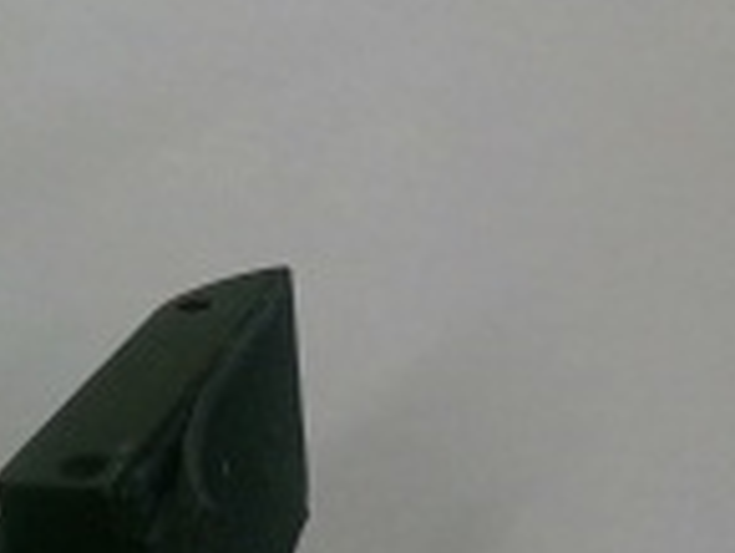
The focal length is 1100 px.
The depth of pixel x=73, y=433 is 7.7 cm.
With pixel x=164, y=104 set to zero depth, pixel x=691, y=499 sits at -2.7 cm.
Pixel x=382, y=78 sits 22.0 cm from the camera.
